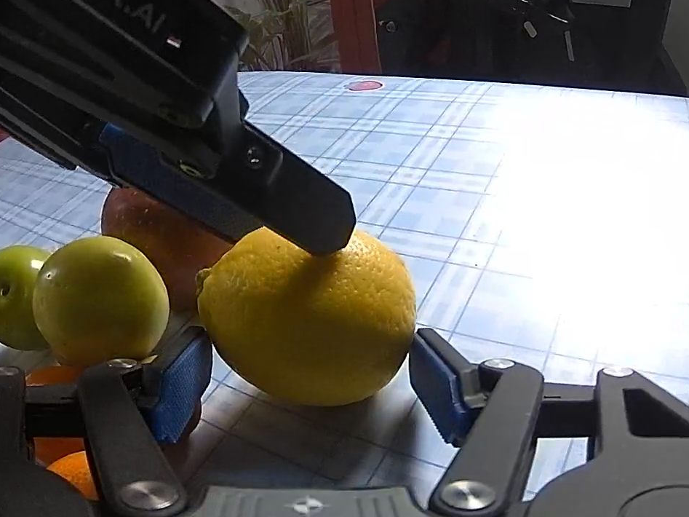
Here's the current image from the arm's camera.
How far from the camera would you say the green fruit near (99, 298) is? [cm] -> That's 16.0 cm.
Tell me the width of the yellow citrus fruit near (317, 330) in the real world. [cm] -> That'd be about 5.5 cm.
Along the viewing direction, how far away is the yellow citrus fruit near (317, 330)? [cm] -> 12.6 cm or so.
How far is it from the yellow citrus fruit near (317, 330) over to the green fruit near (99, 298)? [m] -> approx 0.076 m
